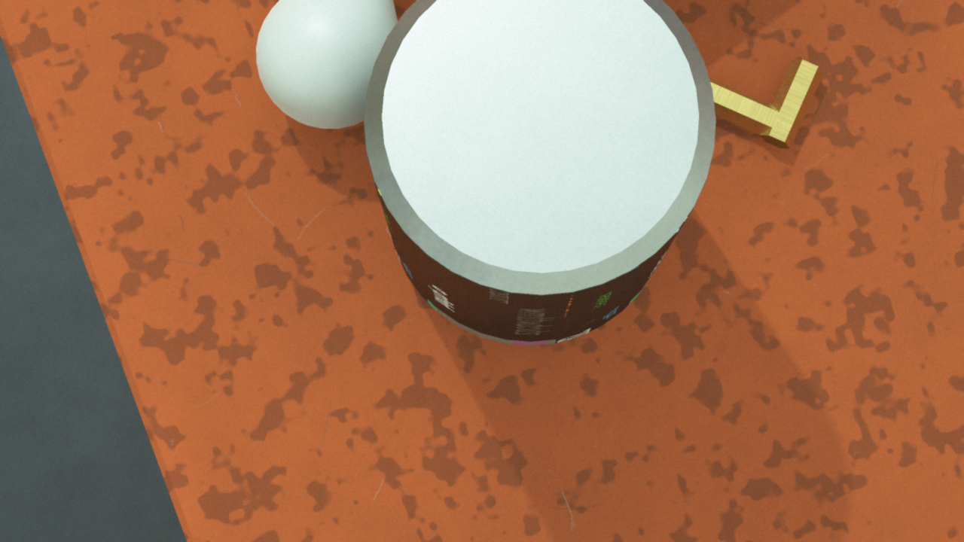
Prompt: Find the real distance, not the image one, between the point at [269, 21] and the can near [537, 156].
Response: Roughly 116 mm in a straight line.

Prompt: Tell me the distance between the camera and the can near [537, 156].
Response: I'd say 392 mm.

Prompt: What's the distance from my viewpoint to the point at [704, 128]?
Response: It's 394 mm away.

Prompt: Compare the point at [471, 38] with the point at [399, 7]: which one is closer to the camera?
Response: The point at [471, 38].

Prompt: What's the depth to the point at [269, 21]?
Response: Looks like 479 mm.

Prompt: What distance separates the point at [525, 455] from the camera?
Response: Maybe 493 mm.

